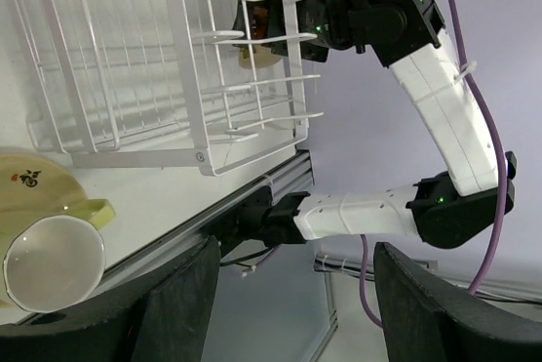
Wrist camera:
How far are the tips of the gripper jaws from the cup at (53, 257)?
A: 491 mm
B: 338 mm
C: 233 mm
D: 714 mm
B: 338 mm
